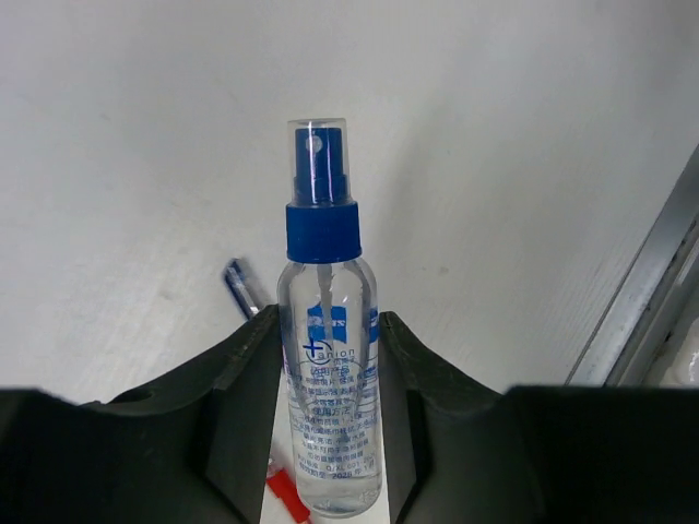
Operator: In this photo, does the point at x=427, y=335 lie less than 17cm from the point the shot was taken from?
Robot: No.
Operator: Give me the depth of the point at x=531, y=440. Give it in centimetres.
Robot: 3.3cm.
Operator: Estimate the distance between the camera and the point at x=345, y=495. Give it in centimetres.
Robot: 14.1cm.
